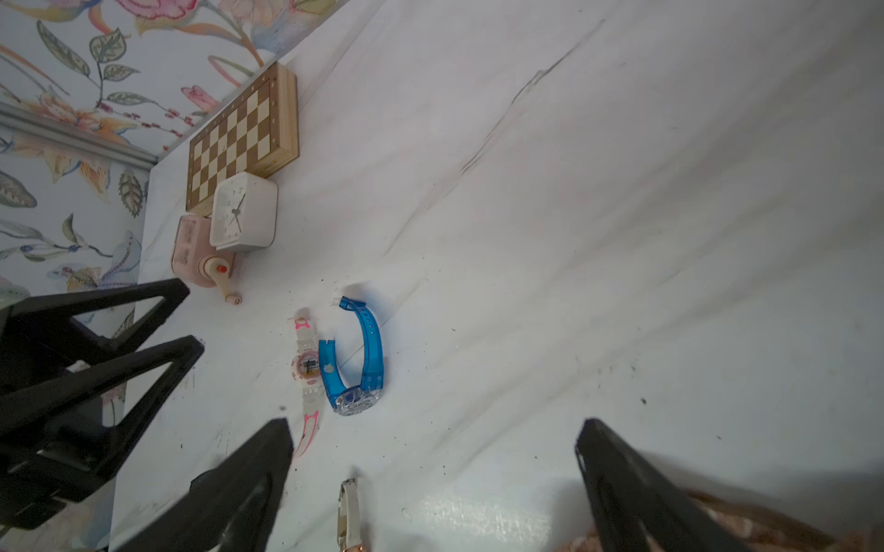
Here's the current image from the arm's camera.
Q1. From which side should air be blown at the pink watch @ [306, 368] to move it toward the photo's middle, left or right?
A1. left

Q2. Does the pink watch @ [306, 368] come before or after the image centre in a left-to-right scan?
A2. before

